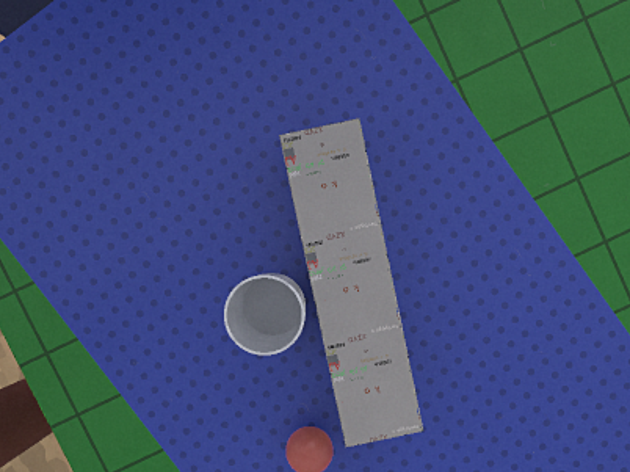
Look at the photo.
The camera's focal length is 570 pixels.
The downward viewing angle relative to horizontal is 89 deg.
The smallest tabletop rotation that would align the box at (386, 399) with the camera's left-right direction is 78 deg.
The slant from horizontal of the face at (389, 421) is 0 deg.
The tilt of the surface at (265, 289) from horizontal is 1 deg.
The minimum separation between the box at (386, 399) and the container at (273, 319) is 0.008 m.
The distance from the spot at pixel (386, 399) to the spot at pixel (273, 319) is 0.122 m.
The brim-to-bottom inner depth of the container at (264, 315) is 0.073 m.
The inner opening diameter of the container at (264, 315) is 0.055 m.
